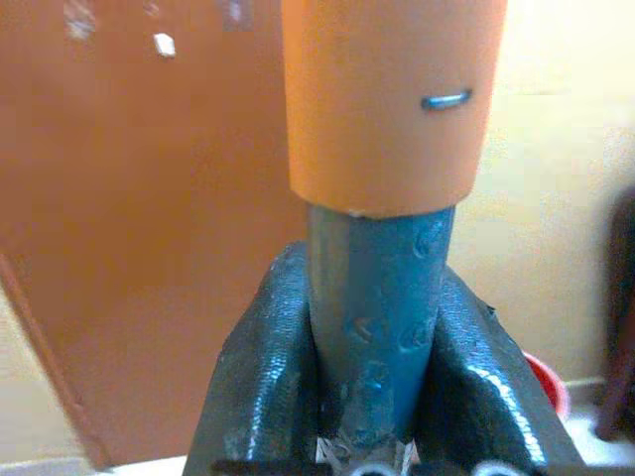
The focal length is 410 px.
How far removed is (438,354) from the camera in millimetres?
63

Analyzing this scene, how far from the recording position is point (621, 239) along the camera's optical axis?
2.748ft

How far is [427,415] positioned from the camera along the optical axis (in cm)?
6.7

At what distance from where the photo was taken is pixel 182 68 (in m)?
0.637

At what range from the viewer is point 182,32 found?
612 mm

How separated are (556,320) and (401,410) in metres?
1.086

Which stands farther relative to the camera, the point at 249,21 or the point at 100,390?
the point at 100,390

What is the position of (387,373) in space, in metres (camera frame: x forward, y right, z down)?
(0.060, 0.010, 0.020)

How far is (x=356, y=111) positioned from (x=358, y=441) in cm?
5.3

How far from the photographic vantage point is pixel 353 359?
6.0 cm

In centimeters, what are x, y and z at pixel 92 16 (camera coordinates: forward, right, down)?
(59.1, -33.4, -32.7)

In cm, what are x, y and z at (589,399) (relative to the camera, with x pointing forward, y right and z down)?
(98.8, 66.0, 39.3)

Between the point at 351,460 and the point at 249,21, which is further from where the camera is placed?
the point at 249,21

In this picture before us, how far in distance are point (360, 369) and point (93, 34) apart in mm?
722

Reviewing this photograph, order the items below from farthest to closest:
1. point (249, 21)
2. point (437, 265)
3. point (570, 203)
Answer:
point (570, 203) > point (249, 21) > point (437, 265)

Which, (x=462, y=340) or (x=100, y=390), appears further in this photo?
(x=100, y=390)

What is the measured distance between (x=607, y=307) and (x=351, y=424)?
1.044m

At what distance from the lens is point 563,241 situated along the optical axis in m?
0.884

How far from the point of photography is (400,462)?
71 mm

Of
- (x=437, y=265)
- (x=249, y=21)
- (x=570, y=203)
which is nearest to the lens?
(x=437, y=265)

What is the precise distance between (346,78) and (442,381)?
0.046 m

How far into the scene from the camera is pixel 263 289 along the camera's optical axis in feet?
0.233

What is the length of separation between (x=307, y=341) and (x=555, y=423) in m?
0.037
